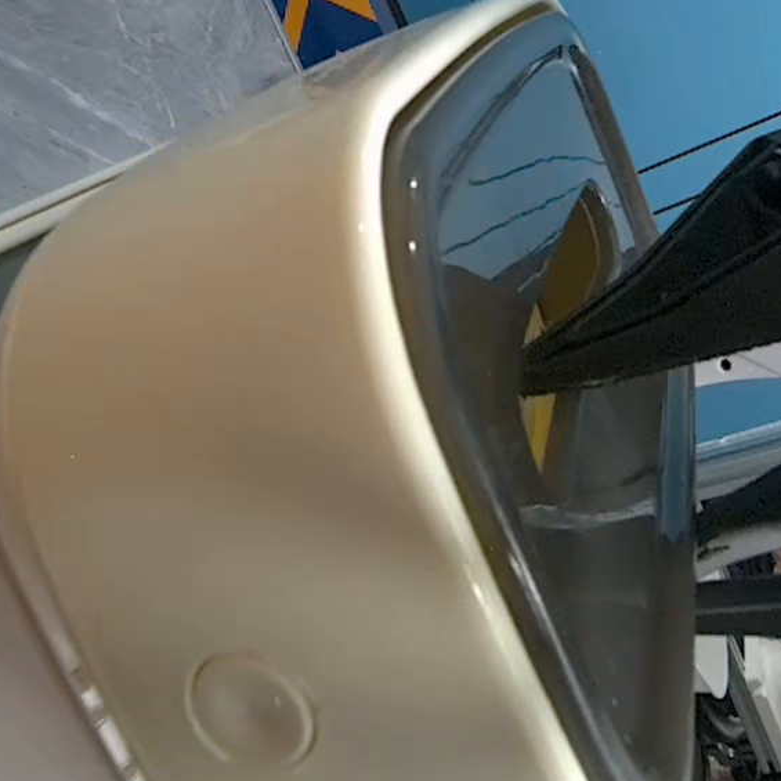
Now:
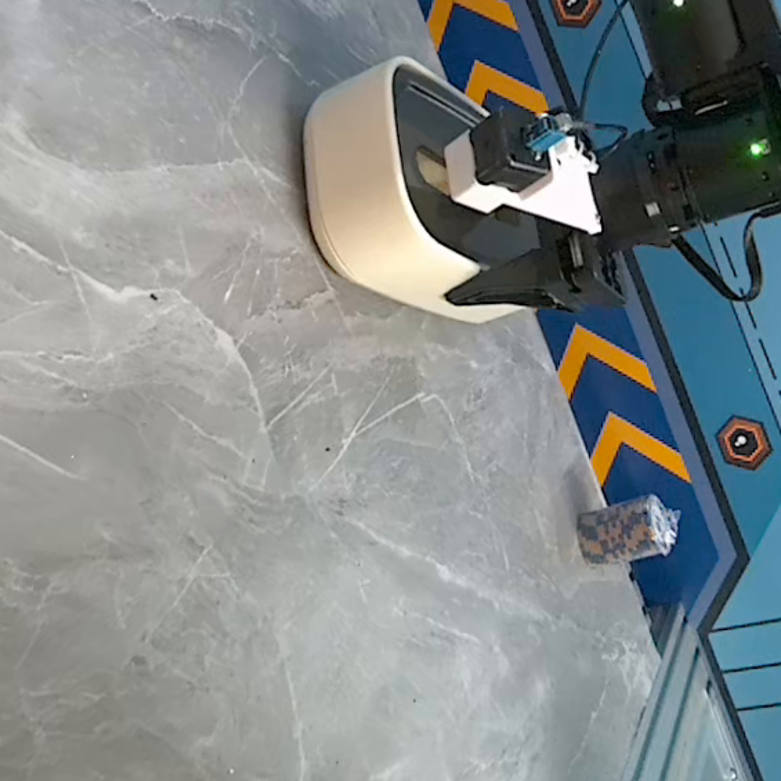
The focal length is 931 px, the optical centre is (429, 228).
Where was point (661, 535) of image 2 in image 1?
hidden
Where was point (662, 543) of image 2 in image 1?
hidden
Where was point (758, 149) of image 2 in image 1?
moved
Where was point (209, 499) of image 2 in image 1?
out of view
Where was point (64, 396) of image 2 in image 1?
out of view
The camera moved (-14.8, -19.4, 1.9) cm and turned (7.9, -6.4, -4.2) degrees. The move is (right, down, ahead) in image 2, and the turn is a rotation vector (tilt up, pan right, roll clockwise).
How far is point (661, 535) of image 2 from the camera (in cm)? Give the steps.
In image 1: hidden, so can't triangulate
Depth ≈ 68.9 cm
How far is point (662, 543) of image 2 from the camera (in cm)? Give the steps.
In image 1: hidden, so can't triangulate
Depth ≈ 69.1 cm
